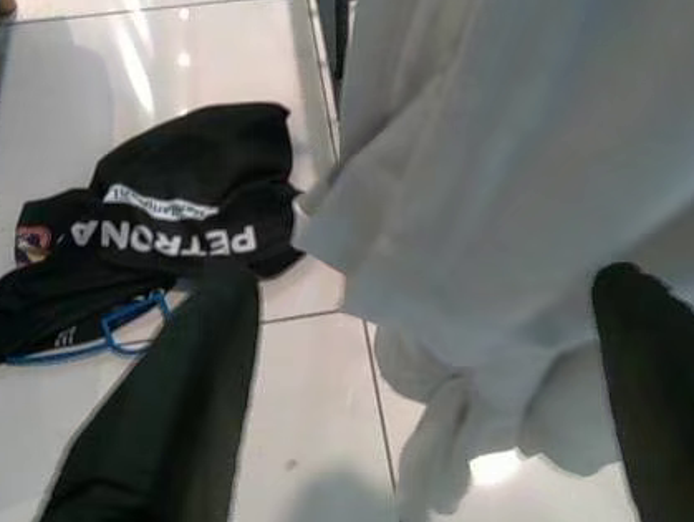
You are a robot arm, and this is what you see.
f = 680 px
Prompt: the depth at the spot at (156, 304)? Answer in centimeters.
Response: 76.2 centimeters

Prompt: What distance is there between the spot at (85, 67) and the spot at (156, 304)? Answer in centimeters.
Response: 38.3 centimeters

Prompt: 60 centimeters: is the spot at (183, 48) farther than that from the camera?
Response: yes

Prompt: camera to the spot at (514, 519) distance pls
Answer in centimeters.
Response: 67.0 centimeters

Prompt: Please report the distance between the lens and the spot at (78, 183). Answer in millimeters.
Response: 837 millimeters

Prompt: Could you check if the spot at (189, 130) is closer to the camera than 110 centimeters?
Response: yes

